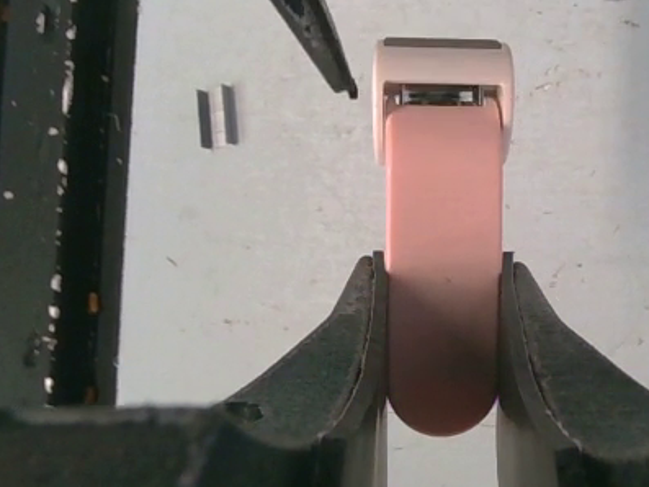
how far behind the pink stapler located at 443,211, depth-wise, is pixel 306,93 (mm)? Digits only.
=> 169
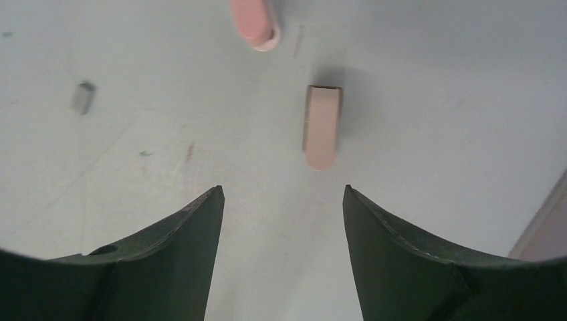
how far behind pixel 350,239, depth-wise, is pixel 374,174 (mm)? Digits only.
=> 129
